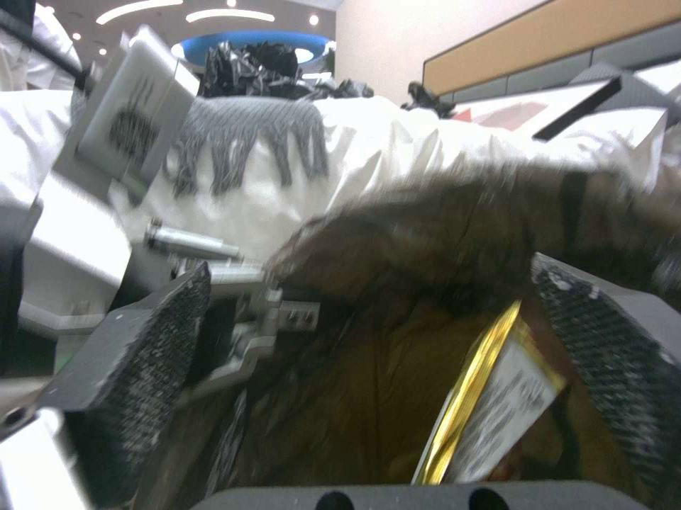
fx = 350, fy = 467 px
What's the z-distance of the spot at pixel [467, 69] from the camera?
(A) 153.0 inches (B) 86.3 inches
(B)
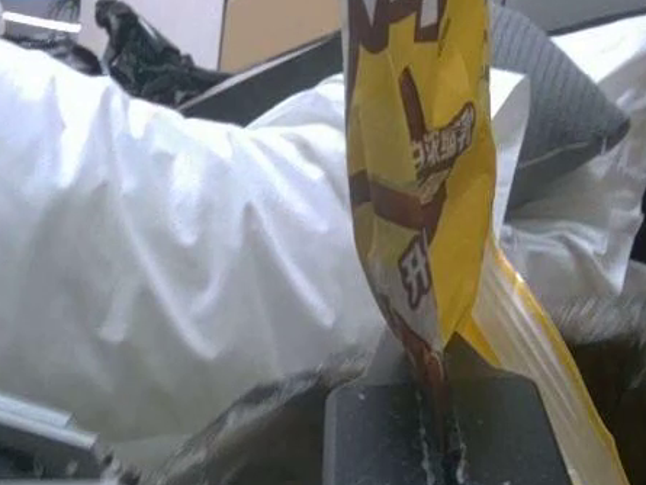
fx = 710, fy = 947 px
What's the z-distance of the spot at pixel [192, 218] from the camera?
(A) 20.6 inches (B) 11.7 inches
(A)
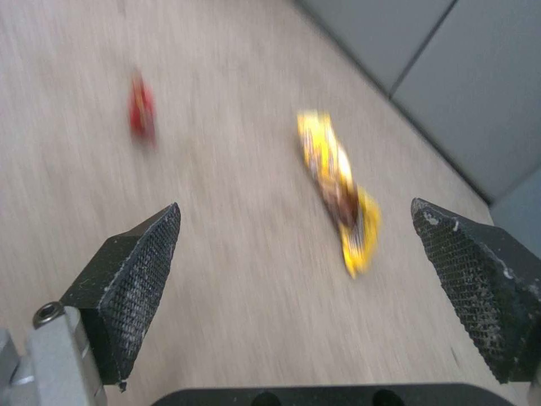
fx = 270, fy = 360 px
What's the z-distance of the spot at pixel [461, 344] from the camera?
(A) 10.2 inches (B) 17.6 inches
(B)
